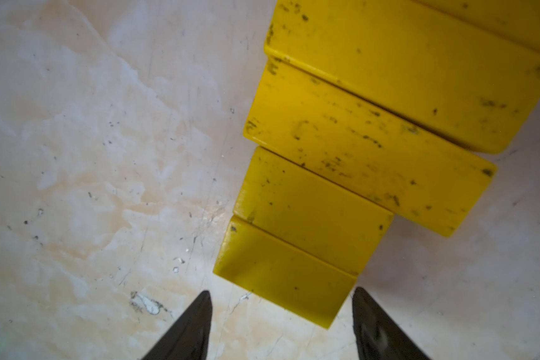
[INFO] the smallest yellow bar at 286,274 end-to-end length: 5.9 cm
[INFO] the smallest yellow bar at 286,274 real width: 2.8 cm
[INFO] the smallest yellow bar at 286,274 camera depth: 9.5 cm
